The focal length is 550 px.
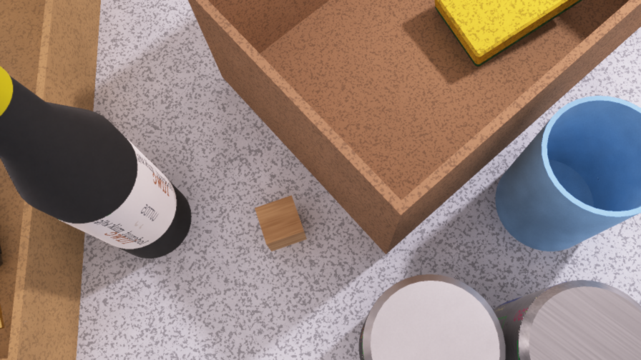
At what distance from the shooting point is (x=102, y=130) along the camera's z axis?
287 millimetres

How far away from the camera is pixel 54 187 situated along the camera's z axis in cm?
27.0

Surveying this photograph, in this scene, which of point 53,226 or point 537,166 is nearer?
point 537,166

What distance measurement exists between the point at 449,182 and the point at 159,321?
0.230 m

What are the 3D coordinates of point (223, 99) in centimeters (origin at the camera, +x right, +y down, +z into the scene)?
(-8.0, -6.6, 45.6)

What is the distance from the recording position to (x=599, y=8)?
1.517 ft

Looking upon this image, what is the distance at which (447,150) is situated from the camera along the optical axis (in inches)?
16.94

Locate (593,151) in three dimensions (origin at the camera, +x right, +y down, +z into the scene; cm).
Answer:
(19.0, -2.0, 38.4)

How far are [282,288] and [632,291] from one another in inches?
9.88

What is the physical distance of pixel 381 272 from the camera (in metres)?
0.407

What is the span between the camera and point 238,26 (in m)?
0.414

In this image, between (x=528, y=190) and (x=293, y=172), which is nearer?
(x=528, y=190)

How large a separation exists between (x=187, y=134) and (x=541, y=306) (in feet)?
0.963

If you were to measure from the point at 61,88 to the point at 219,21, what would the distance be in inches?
5.83

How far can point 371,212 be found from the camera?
351 mm

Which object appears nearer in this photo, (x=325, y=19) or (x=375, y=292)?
(x=375, y=292)

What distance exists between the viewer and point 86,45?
454 millimetres

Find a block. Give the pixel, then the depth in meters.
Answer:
(280,223), 0.392 meters
